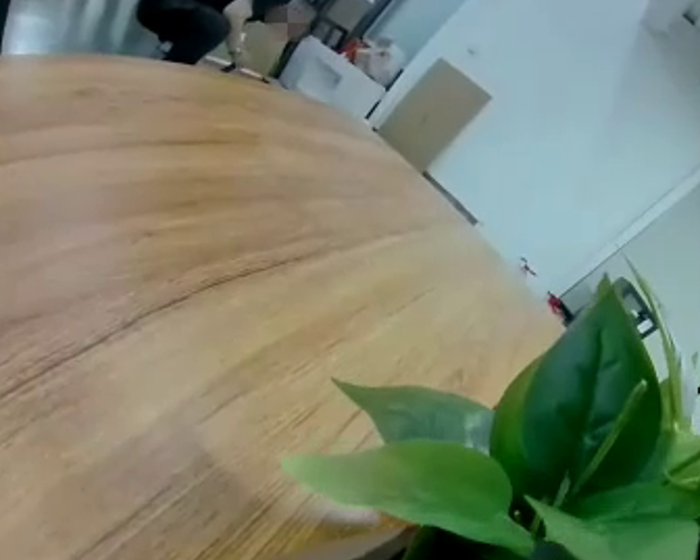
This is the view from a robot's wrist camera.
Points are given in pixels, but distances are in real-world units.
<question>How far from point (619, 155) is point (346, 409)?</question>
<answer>Approximately 2996 millimetres.</answer>
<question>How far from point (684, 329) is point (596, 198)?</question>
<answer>Approximately 1522 millimetres.</answer>
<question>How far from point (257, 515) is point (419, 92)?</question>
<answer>Approximately 3228 millimetres.</answer>
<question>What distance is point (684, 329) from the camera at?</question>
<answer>Close to 1884 millimetres.</answer>
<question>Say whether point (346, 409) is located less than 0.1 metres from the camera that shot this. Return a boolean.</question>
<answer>false</answer>
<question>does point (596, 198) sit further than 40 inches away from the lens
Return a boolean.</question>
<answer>true</answer>
